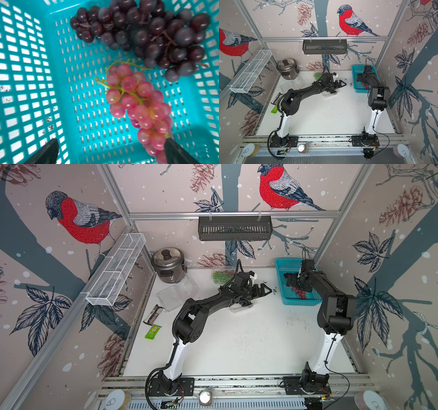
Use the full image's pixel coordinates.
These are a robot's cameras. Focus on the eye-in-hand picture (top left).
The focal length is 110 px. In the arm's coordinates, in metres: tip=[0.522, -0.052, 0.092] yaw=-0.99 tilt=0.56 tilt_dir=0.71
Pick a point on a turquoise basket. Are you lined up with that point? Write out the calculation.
Turquoise basket: pixel (8, 70)
Going straight down, the gripper lands at: (115, 122)
Offset right in the picture ≈ -0.111 m
Offset up in the picture ≈ 0.063 m
Picture right, in the arm's axes = (cos(yaw), sin(yaw)) = (cos(-0.99), sin(-0.99)) = (0.549, -0.836)
Picture up, in the arm's axes = (-sin(yaw), cos(yaw)) = (0.836, 0.549)
Move = offset right × picture right + offset up × picture up = -0.111 × (0.549, -0.836) + 0.063 × (0.836, 0.549) = (-0.008, 0.127) m
Goal = tip + move = (0.522, -0.052) + (-0.008, 0.127) = (0.514, 0.075) m
Distance to move = √((-0.008)² + 0.127²) = 0.127 m
Lined up (within 0.02 m)? 0.127 ≥ 0.02, so no
